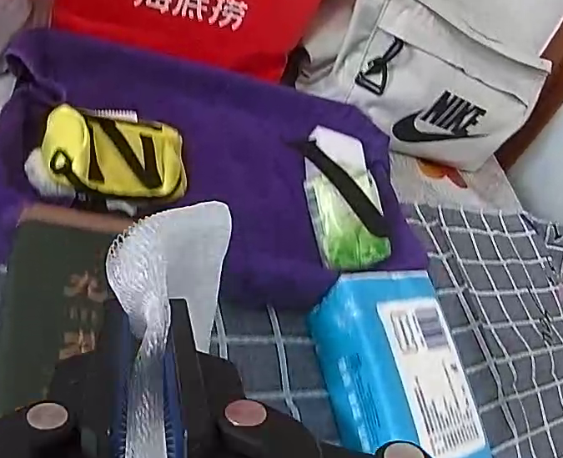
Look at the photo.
Depth check: is pixel 233,212 in front of pixel 317,49 from the camera's point of view? yes
Depth check: is pixel 32,166 in front of pixel 390,211 from the camera's point of view? yes
Tell me the distance from the viewpoint to pixel 360,305. (in cm) approx. 32.5 centimeters
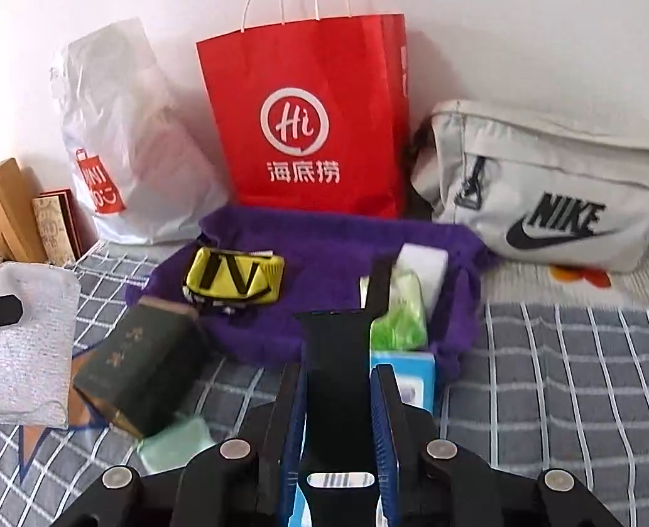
Depth check: is pixel 367,24 in front of pixel 93,473 from the camera's point of view? no
Depth check: is pixel 230,367 in front of pixel 136,444 from the camera's point of view? no
Tell me the distance from the viewpoint to pixel 394,102. (in cm) approx. 39.9 centimeters
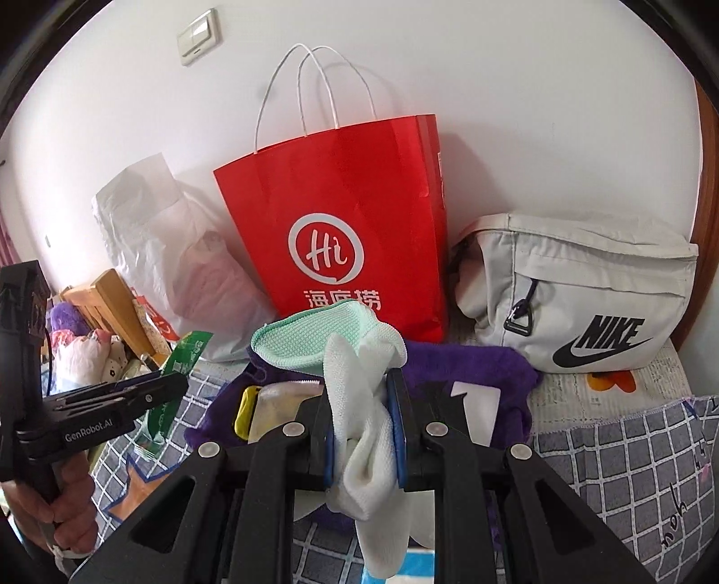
Depth check: is pixel 156,368 in front of pixel 321,187 from the camera's point of view? no
Depth check: is pixel 266,391 in front of pixel 181,411 from the camera's point of view? yes
Tell me the distance from the viewpoint to pixel 163,218. (in cm) approx. 25.2 centimeters
